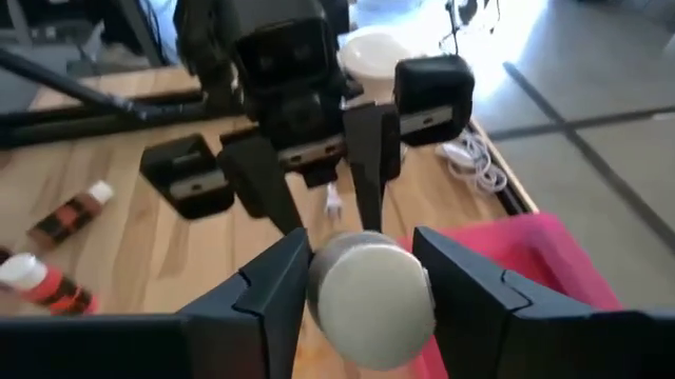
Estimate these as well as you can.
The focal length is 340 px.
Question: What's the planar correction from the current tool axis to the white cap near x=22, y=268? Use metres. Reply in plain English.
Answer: It's 0.293 meters to the left and 0.122 meters down.

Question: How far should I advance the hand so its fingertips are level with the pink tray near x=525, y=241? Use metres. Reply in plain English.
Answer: About 0.254 meters, forward only.

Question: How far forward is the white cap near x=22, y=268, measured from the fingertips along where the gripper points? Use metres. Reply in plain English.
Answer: 0.165 meters along the approach axis.

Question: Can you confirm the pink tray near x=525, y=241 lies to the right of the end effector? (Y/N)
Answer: Y

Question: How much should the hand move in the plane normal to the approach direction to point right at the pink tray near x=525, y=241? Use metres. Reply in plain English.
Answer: The sideways and vertical offset from the gripper's axis to the pink tray near x=525, y=241 is 0.210 meters to the right and 0.144 meters down.

